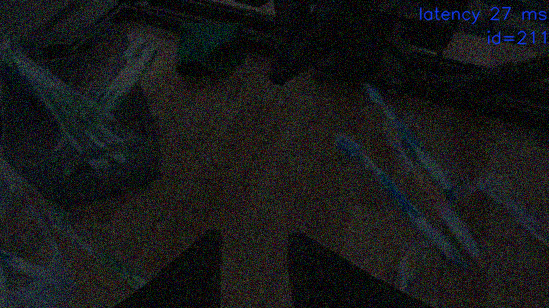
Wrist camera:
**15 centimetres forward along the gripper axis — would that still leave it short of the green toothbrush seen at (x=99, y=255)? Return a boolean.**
True

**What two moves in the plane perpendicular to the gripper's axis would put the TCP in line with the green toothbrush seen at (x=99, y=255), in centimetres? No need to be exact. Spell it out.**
Twelve centimetres left and eleven centimetres down.

